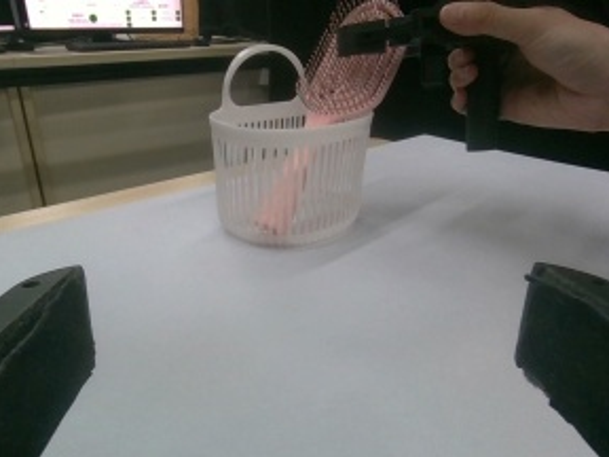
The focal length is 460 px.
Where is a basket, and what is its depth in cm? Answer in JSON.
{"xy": [286, 163], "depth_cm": 32.4}
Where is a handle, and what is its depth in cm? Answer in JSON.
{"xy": [263, 47], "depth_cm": 36.2}
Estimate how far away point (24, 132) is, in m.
1.317
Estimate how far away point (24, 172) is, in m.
1.362
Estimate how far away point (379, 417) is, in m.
0.210
